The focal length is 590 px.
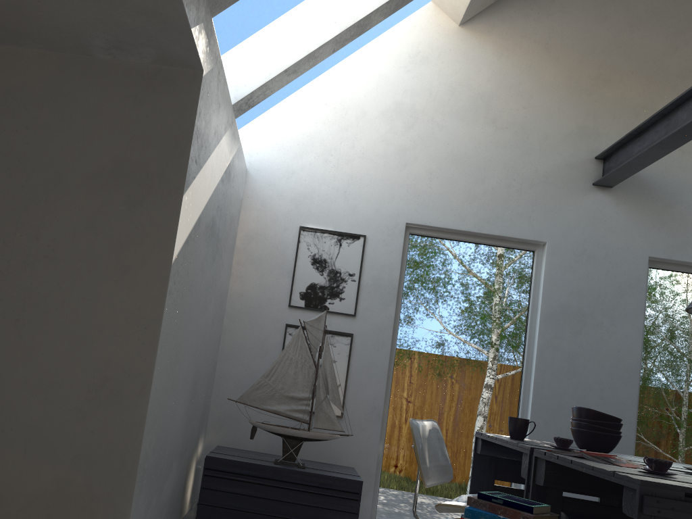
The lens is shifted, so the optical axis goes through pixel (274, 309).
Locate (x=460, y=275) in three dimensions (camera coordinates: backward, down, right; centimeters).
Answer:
(-421, -25, 134)

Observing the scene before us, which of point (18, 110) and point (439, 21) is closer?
point (18, 110)

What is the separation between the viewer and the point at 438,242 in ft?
13.9

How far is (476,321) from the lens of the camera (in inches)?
164

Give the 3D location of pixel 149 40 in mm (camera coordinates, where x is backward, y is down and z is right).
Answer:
(-2278, -1039, -467)

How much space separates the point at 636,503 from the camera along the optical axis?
171 centimetres

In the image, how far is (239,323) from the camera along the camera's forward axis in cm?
414

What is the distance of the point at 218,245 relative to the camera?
136 inches

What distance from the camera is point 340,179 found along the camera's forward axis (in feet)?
13.9

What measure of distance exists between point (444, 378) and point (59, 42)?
10.2ft

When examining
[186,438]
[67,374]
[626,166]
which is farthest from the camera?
[626,166]

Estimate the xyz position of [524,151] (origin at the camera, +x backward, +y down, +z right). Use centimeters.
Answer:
(-420, -112, 180)

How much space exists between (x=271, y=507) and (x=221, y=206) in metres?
1.74

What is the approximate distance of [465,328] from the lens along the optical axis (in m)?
4.17

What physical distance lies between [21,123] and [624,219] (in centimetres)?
387

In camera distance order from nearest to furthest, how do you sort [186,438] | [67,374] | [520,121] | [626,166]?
[67,374] < [186,438] < [626,166] < [520,121]

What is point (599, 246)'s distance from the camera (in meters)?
4.10

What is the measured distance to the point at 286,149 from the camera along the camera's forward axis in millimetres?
4265

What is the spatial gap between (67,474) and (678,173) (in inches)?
173

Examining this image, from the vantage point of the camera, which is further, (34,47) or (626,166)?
(626,166)

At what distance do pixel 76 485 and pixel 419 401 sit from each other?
2.56m

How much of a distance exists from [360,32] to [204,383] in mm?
2289
